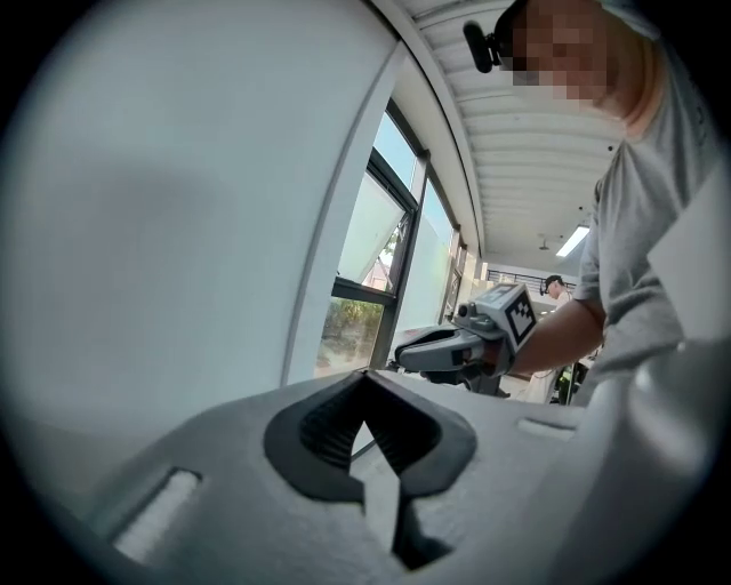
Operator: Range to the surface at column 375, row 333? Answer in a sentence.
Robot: In this image, the depth of the surface at column 375, row 333 is roughly 1.42 meters.
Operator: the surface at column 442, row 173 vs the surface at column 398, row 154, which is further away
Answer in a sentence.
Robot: Between the surface at column 442, row 173 and the surface at column 398, row 154, the one lying at greater depth is the surface at column 442, row 173.
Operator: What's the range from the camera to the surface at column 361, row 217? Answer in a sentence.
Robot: The surface at column 361, row 217 lies at roughly 1.08 meters from the camera.
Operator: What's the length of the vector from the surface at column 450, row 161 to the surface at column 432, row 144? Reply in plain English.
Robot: Straight-line distance, the surface at column 450, row 161 to the surface at column 432, row 144: 0.28 meters.
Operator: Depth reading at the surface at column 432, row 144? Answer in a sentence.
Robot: The depth of the surface at column 432, row 144 is 1.28 meters.
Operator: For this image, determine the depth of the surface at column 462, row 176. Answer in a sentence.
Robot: The camera's distance to the surface at column 462, row 176 comes out to 1.56 meters.
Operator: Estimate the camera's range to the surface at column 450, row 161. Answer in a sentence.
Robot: Measured from the camera, the surface at column 450, row 161 is 1.41 meters away.
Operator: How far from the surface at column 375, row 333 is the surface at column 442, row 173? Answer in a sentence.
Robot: distance from the surface at column 442, row 173 to the surface at column 375, row 333 is roughly 1.85 meters
